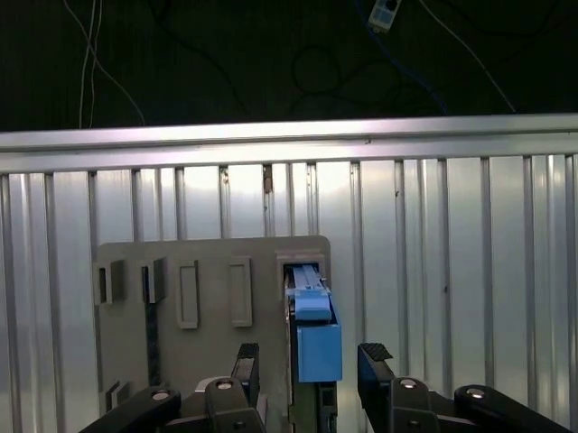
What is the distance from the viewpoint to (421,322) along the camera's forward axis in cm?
32.8

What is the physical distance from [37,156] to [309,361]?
0.309 m

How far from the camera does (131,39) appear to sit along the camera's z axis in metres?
1.143

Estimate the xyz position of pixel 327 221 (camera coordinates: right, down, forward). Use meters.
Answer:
(0.037, 0.001, 0.326)

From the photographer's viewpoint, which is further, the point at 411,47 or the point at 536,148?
the point at 411,47

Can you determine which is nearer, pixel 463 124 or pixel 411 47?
pixel 463 124

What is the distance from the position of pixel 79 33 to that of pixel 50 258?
3.723 ft

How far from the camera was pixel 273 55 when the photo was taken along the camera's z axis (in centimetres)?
113.9

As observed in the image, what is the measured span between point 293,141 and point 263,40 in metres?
0.958

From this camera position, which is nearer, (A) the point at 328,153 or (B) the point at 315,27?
(A) the point at 328,153

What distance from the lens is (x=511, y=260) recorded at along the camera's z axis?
328 mm

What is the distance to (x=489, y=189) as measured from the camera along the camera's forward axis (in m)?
0.327

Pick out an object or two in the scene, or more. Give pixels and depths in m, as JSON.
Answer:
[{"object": "holder", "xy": [209, 271], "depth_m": 0.316}, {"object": "disk", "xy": [316, 343], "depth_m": 0.166}]

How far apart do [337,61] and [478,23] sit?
471 mm

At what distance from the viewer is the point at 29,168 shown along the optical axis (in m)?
0.322

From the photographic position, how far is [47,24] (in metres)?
1.146

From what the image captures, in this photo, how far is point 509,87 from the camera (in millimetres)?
1147

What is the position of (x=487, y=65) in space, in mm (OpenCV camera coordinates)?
(646, -501, 1144)
